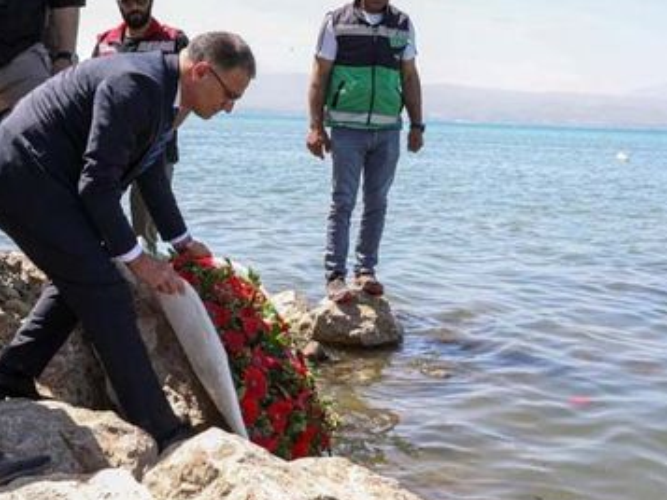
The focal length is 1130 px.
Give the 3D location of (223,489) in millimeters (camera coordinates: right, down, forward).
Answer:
(-312, 678, 3211)

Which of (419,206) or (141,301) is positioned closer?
(141,301)

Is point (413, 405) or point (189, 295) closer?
point (189, 295)

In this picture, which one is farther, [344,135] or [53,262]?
[344,135]

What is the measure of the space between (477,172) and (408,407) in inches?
1382

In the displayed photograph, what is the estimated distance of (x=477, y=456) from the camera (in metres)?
6.15

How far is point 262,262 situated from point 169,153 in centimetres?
527

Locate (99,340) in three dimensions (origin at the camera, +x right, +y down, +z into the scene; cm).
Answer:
(-86, 33, 415)

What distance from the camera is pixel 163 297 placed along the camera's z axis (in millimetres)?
4591

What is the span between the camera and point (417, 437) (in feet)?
21.1

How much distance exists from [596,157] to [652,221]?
48903 mm

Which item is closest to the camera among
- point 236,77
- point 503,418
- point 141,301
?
point 236,77

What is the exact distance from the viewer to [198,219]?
1730 cm

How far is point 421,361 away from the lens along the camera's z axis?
820 centimetres

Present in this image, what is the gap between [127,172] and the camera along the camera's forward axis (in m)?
4.34

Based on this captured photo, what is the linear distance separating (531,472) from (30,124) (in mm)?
3220

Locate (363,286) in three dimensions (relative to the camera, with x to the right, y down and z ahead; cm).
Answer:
(23, 28, 858)

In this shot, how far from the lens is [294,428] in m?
5.09

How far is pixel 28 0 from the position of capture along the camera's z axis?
4792mm

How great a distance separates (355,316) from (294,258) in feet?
15.7

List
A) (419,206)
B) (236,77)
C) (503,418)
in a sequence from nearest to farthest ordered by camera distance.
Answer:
(236,77) → (503,418) → (419,206)

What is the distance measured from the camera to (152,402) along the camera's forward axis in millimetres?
4157

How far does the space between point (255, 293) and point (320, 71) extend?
3.25 meters
